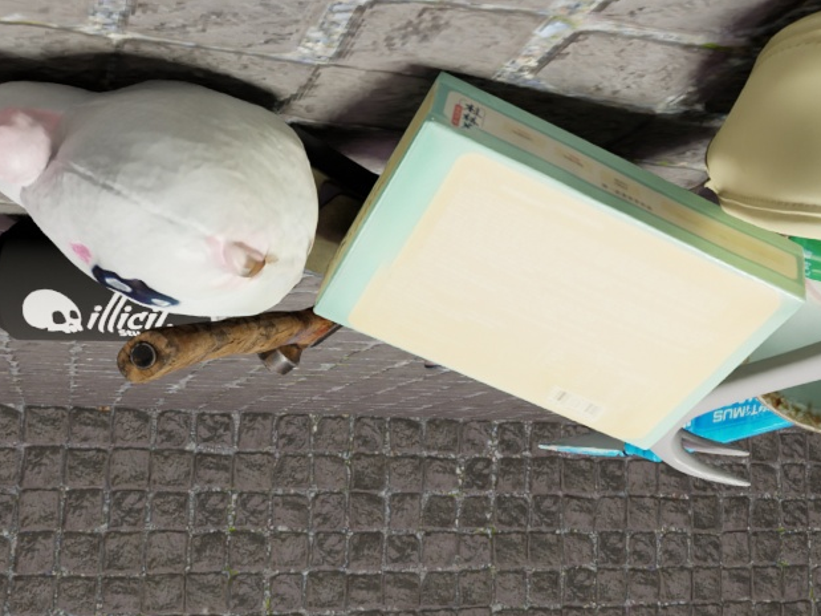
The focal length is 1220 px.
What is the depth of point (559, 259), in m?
0.562
